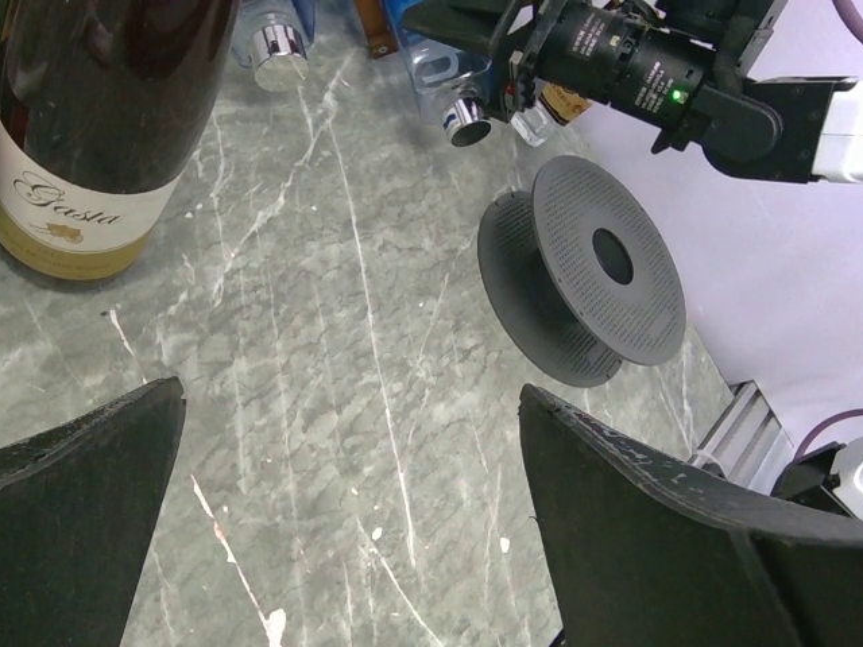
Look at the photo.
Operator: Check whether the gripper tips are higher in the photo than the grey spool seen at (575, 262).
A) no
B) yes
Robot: A
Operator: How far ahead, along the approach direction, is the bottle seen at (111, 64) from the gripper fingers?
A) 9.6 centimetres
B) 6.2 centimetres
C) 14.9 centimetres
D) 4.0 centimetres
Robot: A
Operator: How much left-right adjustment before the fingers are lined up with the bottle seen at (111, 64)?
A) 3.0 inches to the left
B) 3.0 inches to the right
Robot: A
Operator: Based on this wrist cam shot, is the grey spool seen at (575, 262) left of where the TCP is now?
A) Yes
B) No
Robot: B
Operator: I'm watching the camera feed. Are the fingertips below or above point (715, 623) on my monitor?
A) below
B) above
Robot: B
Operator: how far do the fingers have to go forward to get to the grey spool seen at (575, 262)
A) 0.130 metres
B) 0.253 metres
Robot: B
